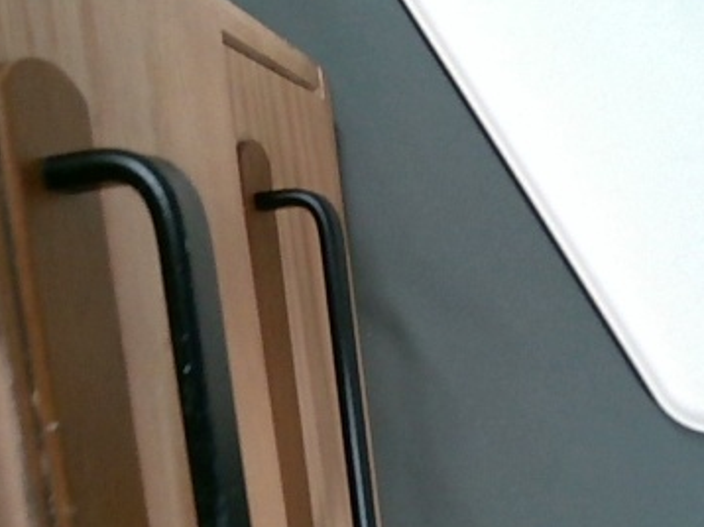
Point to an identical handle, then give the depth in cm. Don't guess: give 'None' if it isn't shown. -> (347, 388), 31.4 centimetres
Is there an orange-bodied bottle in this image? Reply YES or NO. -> NO
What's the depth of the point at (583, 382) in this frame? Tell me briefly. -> Roughly 39.8 centimetres from the viewpoint.
